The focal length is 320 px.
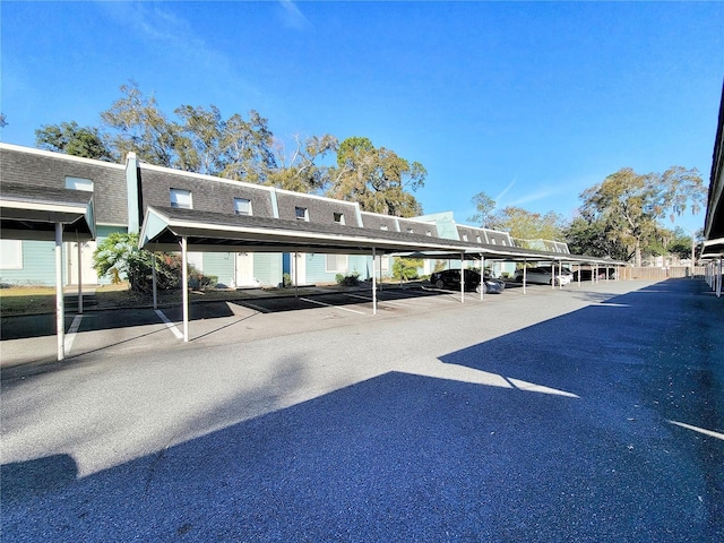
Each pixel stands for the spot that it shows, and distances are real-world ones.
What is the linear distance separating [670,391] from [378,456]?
13.7 feet

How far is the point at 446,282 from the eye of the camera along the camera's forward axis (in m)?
20.0

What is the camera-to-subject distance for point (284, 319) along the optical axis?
9.23 m

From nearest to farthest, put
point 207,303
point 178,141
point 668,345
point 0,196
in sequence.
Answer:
1. point 0,196
2. point 668,345
3. point 207,303
4. point 178,141

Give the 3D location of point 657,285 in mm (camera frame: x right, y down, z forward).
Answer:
(25032, 1197, 26703)

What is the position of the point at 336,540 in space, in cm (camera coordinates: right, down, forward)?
(-15, 154, 181)

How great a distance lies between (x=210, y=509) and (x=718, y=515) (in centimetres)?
323

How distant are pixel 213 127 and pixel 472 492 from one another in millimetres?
31761

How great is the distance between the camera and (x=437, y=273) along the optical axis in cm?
2112

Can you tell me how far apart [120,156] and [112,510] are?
99.1 feet

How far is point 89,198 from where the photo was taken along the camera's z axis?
218 inches

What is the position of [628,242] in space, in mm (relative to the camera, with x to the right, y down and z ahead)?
(33742, -3654, 39969)

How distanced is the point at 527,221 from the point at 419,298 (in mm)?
36461

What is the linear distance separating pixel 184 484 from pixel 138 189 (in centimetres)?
1522

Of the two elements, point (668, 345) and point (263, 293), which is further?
point (263, 293)

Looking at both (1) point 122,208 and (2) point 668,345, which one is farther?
(1) point 122,208

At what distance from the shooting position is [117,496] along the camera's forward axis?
217 centimetres

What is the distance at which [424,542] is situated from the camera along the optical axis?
180 cm

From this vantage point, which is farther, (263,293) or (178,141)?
(178,141)

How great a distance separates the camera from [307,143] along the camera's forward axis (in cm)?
2862

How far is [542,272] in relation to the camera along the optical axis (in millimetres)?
27141

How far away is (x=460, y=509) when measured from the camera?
204cm

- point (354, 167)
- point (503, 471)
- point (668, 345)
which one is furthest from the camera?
point (354, 167)
